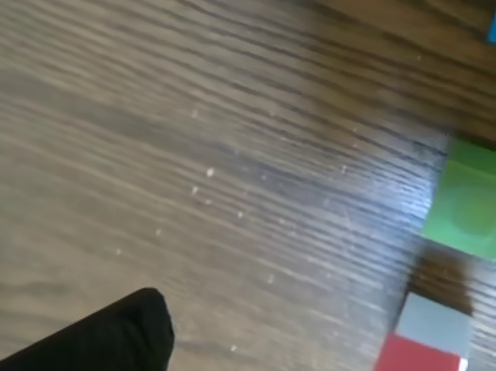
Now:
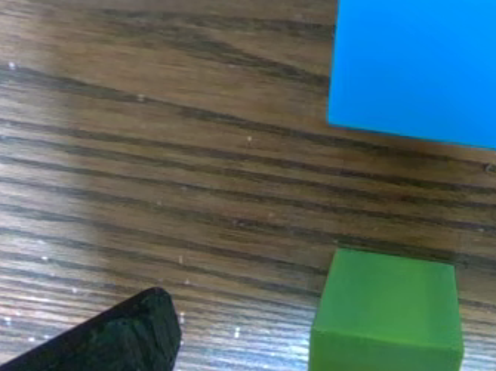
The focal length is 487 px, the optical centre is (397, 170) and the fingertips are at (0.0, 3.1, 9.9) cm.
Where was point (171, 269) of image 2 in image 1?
[346, 135]
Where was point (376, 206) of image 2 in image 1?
[487, 115]
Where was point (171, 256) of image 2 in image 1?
[349, 126]
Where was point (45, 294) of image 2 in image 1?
[263, 139]
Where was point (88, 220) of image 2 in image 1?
[305, 94]
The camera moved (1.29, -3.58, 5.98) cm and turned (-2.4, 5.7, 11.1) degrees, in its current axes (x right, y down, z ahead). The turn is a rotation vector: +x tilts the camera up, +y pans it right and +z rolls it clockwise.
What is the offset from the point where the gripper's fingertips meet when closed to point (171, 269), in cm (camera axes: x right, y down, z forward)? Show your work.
In image 1: (346, 135)
Lens distortion: small
With the camera's turn undone = (346, 135) rotated by (2.4, -5.7, -11.1) degrees = (288, 129)
Shift in y = 129 - 269 = -140 px
Pixels from centre = 129 - 170 = -41 px
Depth = (focal length × move down - pixels from centre × move ahead) / shift = (487 × (-3.58) - (-41) × 5.98) / (-140) = (-1743.46 - (-245.18)) / (-140) = -1498.28 / (-140) = 10.7 cm
Right of the camera = (x - centre x) × depth / focal length = (171 - 397) × 10.7 / 487 = -5.0 cm
Down from the camera = (y - centre y) × depth / focal length = (269 - 170) × 10.7 / 487 = 2.2 cm
Offset = (right, down, depth) - fingertips = (-5.0, 2.2, 10.7) - (0.0, 3.1, 9.9) = (-5.0, -0.9, 0.8) cm
Would closing now pinch that exact spot? no
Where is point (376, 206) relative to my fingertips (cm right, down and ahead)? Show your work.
In image 1: (487, 115)
Lens distortion: small
With the camera's turn undone = (487, 115) rotated by (2.4, -5.7, -11.1) degrees = (424, 84)
Shift in y = 84 - 206 = -122 px
Pixels from centre = 84 - 170 = -86 px
Depth = (focal length × move down - pixels from centre × move ahead) / shift = (487 × (-3.58) - (-86) × 5.98) / (-122) = (-1743.46 - (-514.28)) / (-122) = -1229.18 / (-122) = 10.1 cm
Right of the camera = (x - centre x) × depth / focal length = (376 - 397) × 10.1 / 487 = -0.4 cm
Down from the camera = (y - centre y) × depth / focal length = (206 - 170) × 10.1 / 487 = 0.7 cm
Offset = (right, down, depth) - fingertips = (-0.4, 0.7, 10.1) - (0.0, 3.1, 9.9) = (-0.4, -2.4, 0.2) cm
Would closing now pinch that exact spot? no
